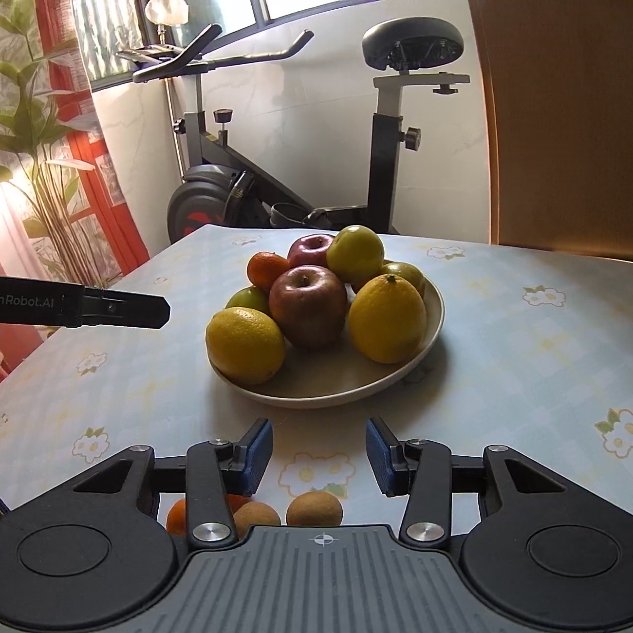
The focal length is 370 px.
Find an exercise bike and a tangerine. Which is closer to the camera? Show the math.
Exercise bike: pixel (226, 190), depth: about 96.8 cm
Tangerine: pixel (264, 267), depth: about 29.7 cm
Compare the depths: 29.7 < 96.8
Answer: tangerine
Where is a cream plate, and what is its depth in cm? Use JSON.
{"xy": [331, 377], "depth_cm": 26.9}
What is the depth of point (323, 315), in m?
0.263
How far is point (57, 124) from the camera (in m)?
0.578
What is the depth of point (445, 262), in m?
0.382
